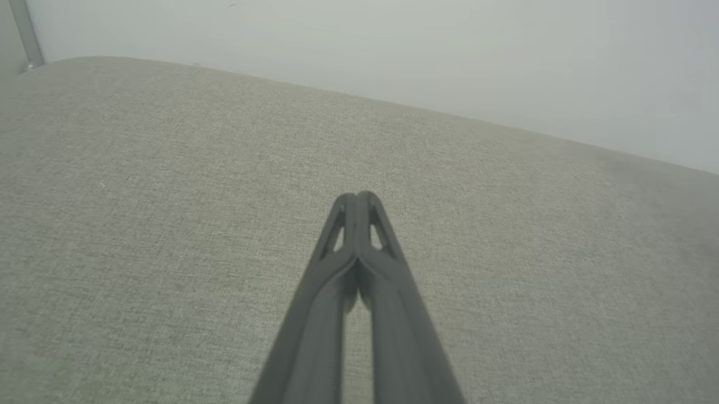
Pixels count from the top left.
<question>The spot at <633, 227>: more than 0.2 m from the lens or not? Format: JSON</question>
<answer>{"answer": true}</answer>
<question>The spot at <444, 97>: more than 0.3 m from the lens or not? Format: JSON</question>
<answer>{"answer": true}</answer>
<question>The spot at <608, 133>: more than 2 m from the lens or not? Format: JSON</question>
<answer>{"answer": false}</answer>
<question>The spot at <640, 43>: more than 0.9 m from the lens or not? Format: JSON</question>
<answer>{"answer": false}</answer>
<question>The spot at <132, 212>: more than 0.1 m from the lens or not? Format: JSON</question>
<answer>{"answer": true}</answer>
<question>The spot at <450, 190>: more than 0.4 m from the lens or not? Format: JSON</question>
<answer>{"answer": false}</answer>
